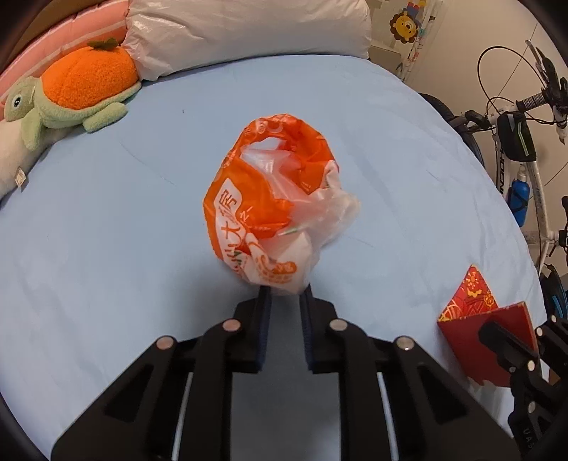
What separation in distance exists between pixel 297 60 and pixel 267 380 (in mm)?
415

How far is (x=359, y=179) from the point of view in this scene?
0.177 m

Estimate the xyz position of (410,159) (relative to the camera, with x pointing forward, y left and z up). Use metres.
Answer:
(0.206, -0.139, 0.080)

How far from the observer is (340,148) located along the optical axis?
0.191 meters

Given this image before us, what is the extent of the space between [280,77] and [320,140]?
0.673ft

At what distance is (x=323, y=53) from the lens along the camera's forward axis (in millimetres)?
319

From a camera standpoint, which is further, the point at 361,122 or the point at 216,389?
the point at 361,122

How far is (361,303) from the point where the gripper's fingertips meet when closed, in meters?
0.051

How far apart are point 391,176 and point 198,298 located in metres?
0.192

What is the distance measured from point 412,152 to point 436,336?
19.9 cm

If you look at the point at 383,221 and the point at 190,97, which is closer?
the point at 383,221

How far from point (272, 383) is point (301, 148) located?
13.6 centimetres

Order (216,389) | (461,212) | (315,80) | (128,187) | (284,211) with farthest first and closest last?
(315,80) > (461,212) > (128,187) > (284,211) > (216,389)

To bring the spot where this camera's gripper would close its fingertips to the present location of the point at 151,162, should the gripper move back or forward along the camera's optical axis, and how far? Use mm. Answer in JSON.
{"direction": "forward", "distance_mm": 24}

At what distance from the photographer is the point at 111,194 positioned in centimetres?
13.6

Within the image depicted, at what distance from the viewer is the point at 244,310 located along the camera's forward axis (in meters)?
0.090

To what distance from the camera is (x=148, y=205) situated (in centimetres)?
13.8

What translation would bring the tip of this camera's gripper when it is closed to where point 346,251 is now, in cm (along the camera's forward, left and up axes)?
(1.5, -4.2, 2.0)

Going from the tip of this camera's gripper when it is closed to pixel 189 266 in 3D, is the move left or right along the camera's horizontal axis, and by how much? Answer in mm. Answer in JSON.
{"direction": "left", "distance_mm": 60}

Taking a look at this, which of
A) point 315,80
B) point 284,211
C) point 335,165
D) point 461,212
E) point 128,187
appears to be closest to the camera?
point 284,211

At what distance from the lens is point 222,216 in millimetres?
96

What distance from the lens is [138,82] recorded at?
0.201 m

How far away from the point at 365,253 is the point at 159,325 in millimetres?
144

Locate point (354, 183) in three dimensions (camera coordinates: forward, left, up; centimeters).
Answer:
(17.4, -5.7, 4.0)

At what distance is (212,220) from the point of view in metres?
0.097

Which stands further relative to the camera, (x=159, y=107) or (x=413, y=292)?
(x=159, y=107)

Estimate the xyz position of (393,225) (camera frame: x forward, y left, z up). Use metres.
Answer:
(0.162, -0.087, 0.004)
